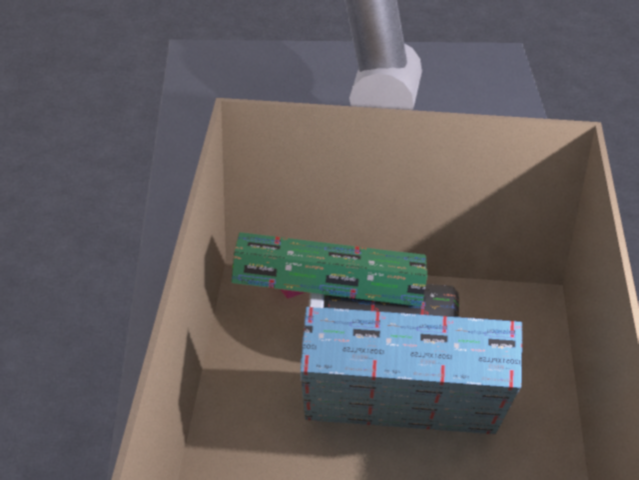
What's the range from the camera to the box at (409, 370), in metres?
Answer: The camera is 1.01m from the box at (409, 370).
Tell me the distance from the viewpoint to the spot at (417, 193). Report lengths in metres.
Answer: The camera is 1.28m from the spot at (417, 193).
From this vantage point, how far off is the spot at (391, 303), in metres?
Answer: It's about 1.19m away.
Compute the depth of the spot at (108, 330) in camera coordinates. Report lengths in metres.
Answer: Roughly 2.41m from the viewpoint.
Which one is farther, camera-wise: the spot at (480, 353) or the spot at (385, 208)?
Answer: The more distant is the spot at (385, 208).
Tell me whether the spot at (476, 460) is closer to the camera than the spot at (484, 236).
Answer: yes
